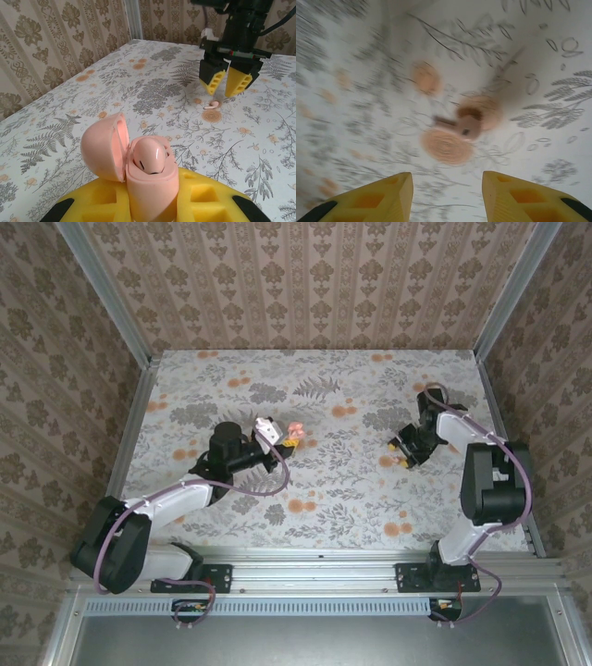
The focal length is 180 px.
the depth at the loose earbud at column 467, row 125 (cm)?

10.7 centimeters

What's the range from the camera to pixel column 328, row 161 (cm)?

21.8 centimeters

I want to know how far pixel column 416, row 67 is from the camera. Answer in cm.

10.6 centimeters

i need the depth for pixel column 361, row 156
Answer in cm.

18.6 centimeters

What depth would a depth sensor at the camera report for pixel column 489, row 186 (cm)?

7.9 centimeters

Estimate how far pixel column 361, row 156 lies from the loose earbud at column 467, row 125 in the physical scene. Answer in cm.

13.3 centimeters

